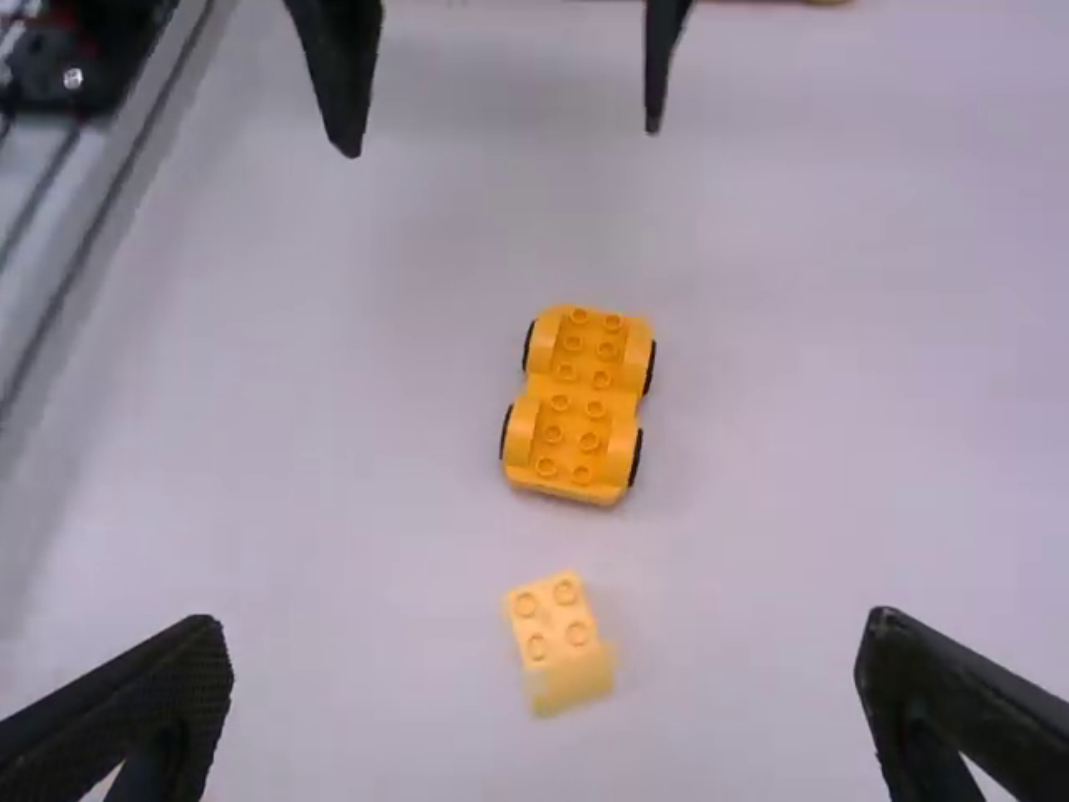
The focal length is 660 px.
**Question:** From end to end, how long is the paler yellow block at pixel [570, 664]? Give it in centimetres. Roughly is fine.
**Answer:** Somewhere around 5 cm.

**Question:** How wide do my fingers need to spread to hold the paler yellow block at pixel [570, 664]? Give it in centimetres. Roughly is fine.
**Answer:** It measures about 3 cm.

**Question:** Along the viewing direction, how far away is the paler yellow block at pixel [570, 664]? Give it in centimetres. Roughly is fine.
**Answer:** The camera is 25 cm from the paler yellow block at pixel [570, 664].

